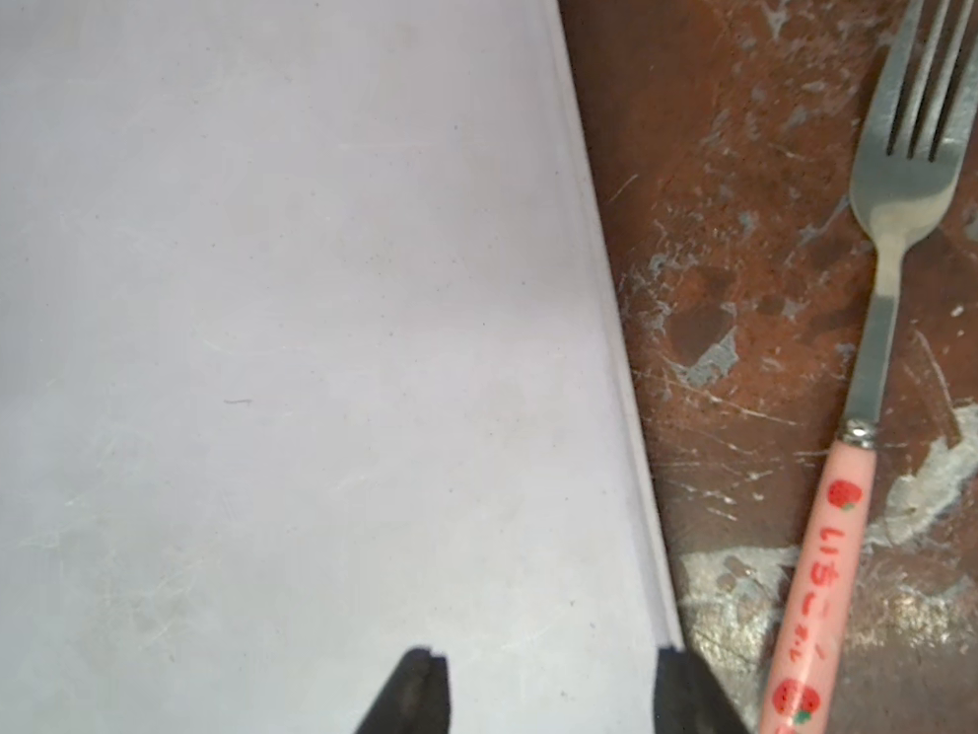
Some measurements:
Laterally, the fork at (x=914, y=141) lies away from the gripper tips by eighty-seven millimetres to the right.
In the gripper's forward direction, the gap from the tips to the fork at (x=914, y=141) measures ninety-nine millimetres.
To bring the jaws onto the fork at (x=914, y=141) vertically in the wrist view, the gripper should travel forty-seven millimetres up.
The distance separating the tray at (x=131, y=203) from the fingertips is one hundred eighty-six millimetres.
